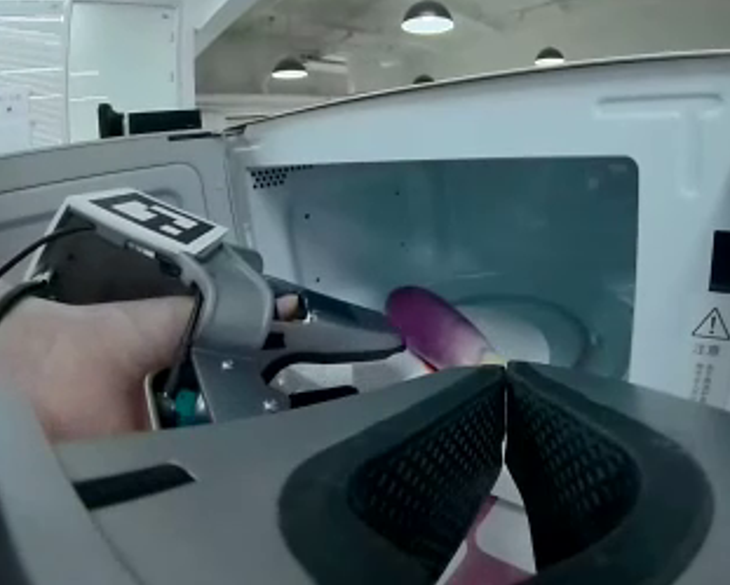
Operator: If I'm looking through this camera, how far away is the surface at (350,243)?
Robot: Roughly 15.4in.
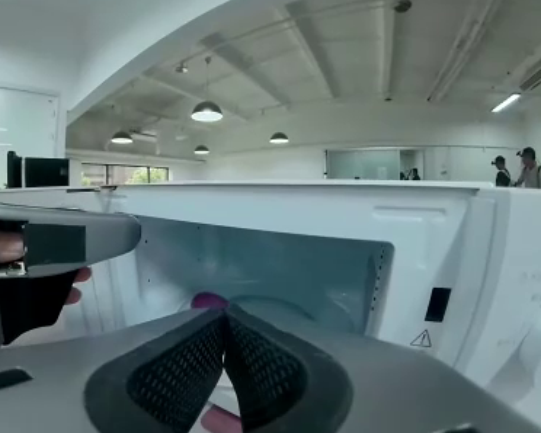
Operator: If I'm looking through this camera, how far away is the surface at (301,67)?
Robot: Roughly 148.2in.
